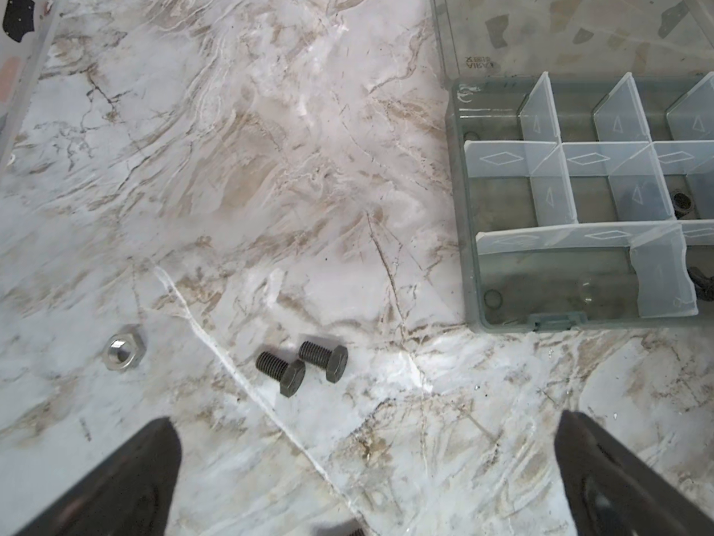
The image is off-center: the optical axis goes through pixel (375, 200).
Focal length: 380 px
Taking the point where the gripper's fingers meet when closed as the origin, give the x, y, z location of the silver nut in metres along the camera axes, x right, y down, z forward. (-0.185, 0.039, 0.195)
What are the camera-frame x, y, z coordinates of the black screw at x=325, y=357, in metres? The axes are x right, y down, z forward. (-0.032, 0.092, 0.281)
